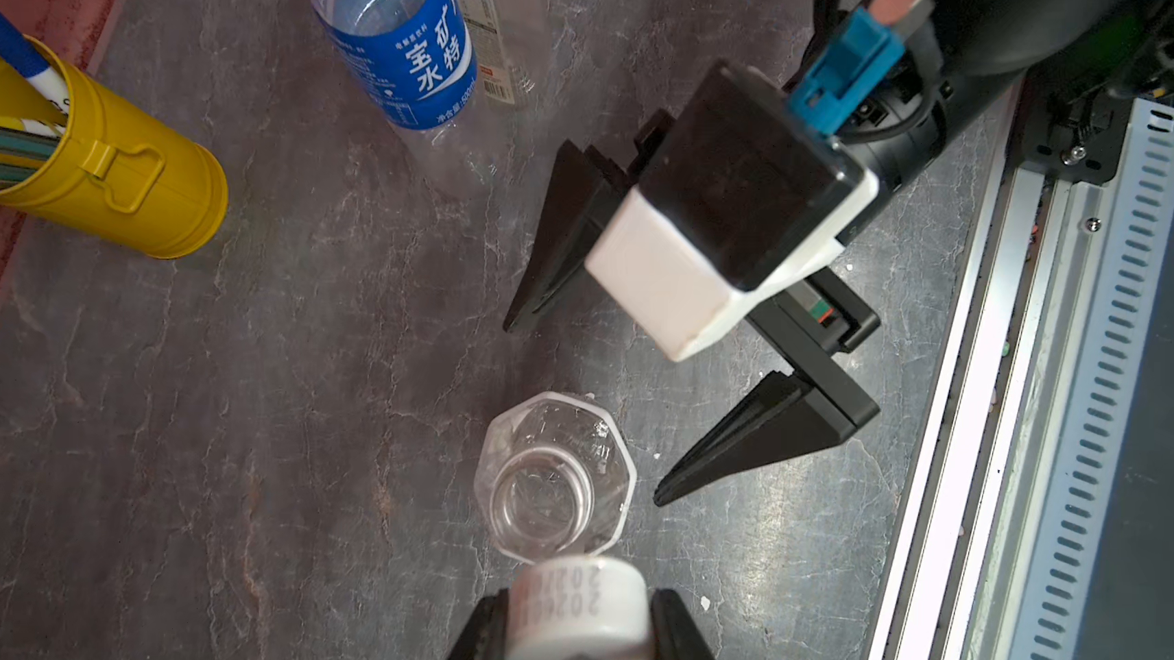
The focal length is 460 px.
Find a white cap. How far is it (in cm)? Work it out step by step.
Location: (581, 618)
Edges: (509, 627), (651, 627)
Size in pixels = 651 − 509 = 142 px
True size ≈ 2.5 cm
Depth = focal length × true size / size in pixels = 460 × 2.5 / 142 = 8.1 cm
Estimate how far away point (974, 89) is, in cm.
14.4
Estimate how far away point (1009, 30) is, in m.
0.112
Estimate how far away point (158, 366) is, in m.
0.360
